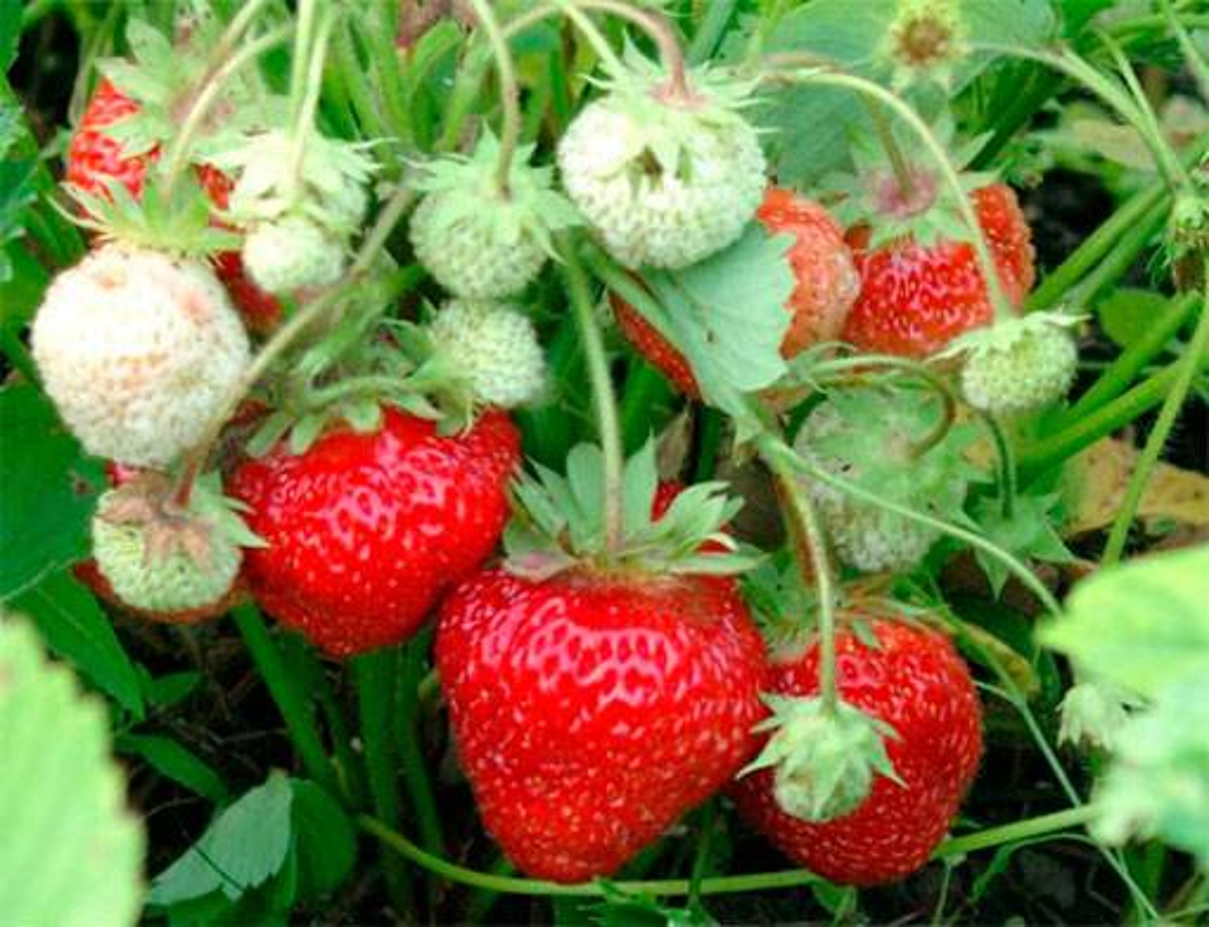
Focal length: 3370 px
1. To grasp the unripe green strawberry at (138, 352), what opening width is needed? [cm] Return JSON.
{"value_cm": 2.5}
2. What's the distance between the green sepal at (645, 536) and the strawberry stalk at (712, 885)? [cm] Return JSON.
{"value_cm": 7.6}
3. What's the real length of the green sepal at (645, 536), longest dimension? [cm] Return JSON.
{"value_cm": 2.9}
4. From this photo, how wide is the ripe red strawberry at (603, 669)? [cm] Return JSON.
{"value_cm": 3.9}
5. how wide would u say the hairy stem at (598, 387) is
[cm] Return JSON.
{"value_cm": 0.2}
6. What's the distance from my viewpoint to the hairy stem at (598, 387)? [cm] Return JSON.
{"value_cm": 38.6}
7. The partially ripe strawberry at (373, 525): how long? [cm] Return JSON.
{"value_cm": 3.6}
